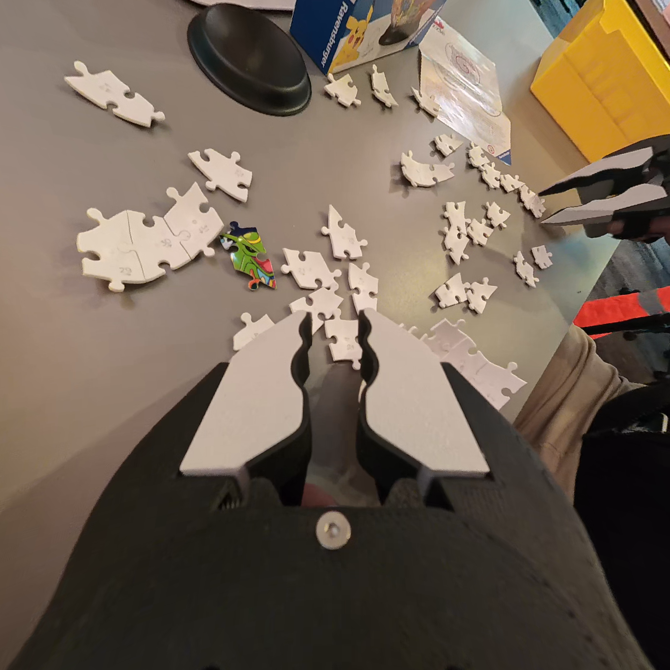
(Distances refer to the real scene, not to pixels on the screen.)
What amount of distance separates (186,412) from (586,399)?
423 mm

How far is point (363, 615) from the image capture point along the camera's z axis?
0.040 metres

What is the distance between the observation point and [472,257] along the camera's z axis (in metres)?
0.273

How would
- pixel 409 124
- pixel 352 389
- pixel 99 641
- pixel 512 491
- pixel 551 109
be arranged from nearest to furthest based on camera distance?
1. pixel 99 641
2. pixel 512 491
3. pixel 352 389
4. pixel 409 124
5. pixel 551 109

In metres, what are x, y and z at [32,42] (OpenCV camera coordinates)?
(-0.162, -0.157, 0.151)

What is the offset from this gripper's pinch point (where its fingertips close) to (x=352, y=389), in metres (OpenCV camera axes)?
(0.011, 0.045, 0.037)

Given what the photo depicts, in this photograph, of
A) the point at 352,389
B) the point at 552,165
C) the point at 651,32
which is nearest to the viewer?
the point at 352,389

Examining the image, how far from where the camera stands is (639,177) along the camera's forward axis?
31.8 centimetres

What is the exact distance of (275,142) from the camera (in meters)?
0.205

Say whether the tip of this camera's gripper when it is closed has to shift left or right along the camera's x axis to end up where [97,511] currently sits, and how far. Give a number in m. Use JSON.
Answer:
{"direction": "left", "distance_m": 0.047}

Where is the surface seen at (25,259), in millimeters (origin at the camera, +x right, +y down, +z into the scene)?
(-138, -34, 126)

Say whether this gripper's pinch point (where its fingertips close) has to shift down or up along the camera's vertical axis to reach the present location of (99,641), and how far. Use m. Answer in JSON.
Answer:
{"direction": "down", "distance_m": 0.051}

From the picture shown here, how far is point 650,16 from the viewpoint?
1.091 metres

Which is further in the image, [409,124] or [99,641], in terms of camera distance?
[409,124]

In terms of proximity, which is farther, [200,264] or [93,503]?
[200,264]

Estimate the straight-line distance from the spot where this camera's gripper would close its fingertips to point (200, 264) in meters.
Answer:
0.084

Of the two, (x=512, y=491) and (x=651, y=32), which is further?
(x=651, y=32)

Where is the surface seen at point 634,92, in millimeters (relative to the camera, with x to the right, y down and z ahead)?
(437, -354, 411)

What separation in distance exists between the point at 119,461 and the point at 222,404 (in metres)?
0.084

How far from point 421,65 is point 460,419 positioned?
0.430 metres

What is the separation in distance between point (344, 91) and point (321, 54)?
0.031m

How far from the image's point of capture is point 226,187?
0.176 m

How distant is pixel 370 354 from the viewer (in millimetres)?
98

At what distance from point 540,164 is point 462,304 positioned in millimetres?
322

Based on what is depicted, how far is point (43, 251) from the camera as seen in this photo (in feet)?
0.424

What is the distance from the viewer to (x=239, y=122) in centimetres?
19.6

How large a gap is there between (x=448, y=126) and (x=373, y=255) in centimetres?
22.6
